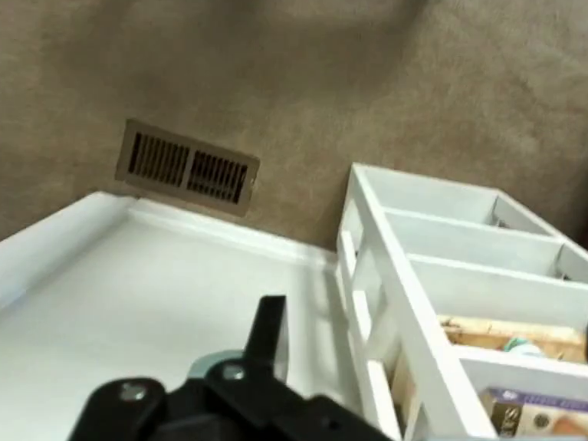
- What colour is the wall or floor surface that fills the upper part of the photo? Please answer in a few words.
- Brown or tan
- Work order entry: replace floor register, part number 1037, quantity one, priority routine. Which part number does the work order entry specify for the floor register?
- Part number 1037
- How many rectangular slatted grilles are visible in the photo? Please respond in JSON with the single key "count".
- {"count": 1}
- If I'm looking through this camera, how far away is the spot at (145, 74)?
- I'd estimate 114.5cm.
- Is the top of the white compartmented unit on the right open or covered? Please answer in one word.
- Open
